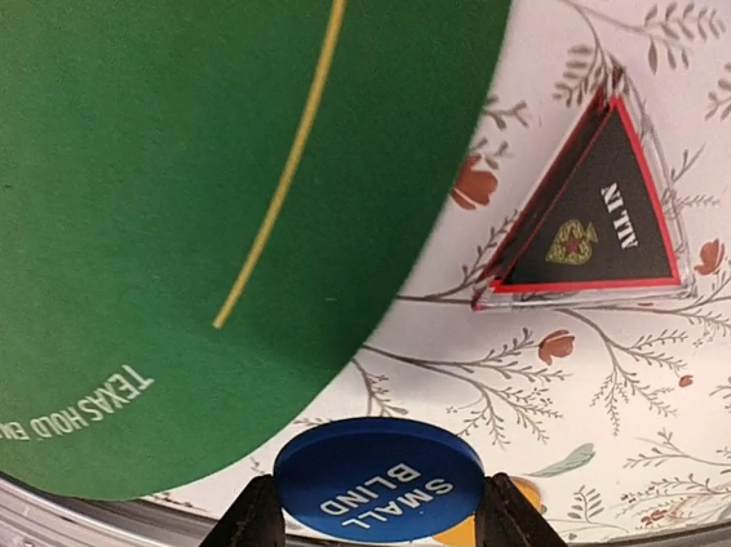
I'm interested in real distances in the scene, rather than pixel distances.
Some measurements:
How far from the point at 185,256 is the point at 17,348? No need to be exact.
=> 4 inches
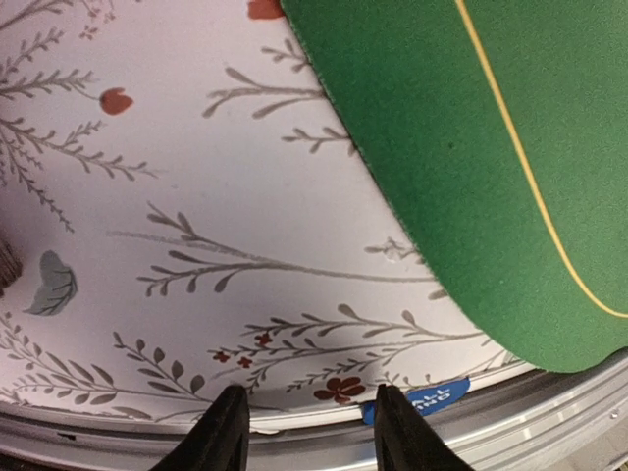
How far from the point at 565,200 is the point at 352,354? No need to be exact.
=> 3 inches
